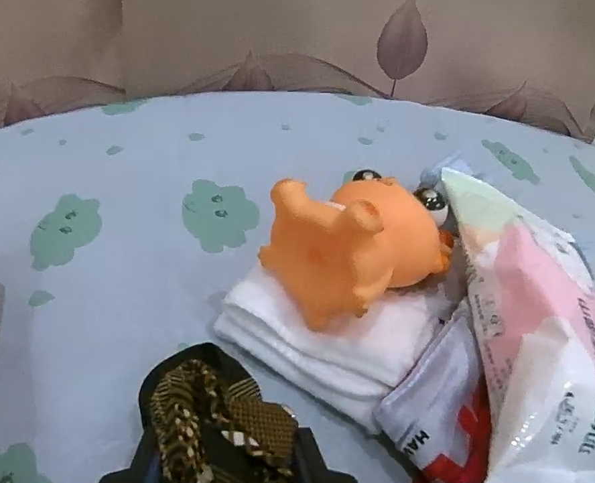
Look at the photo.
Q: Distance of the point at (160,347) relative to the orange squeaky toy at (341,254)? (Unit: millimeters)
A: 86
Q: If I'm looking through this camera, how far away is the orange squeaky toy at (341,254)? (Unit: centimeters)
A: 13.1
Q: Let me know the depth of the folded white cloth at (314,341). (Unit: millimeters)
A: 149
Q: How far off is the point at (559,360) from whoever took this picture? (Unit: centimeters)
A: 10.5
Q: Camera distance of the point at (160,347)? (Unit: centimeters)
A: 16.0
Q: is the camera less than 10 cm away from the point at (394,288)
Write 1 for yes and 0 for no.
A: 0
